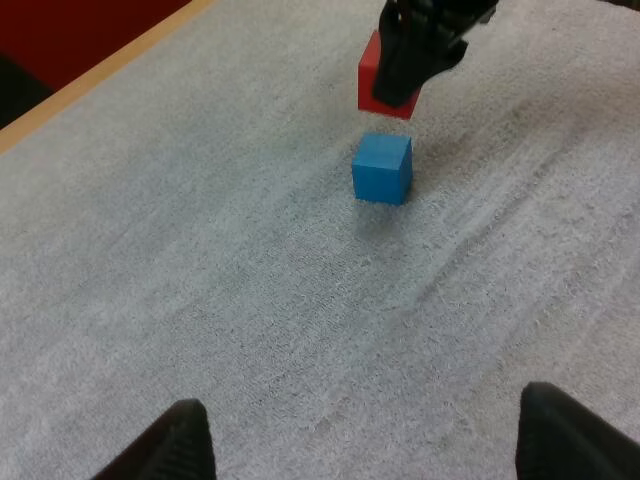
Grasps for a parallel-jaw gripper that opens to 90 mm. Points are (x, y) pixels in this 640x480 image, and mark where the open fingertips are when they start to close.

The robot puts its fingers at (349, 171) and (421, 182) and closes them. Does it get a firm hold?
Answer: Yes

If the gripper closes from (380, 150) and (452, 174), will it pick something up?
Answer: No

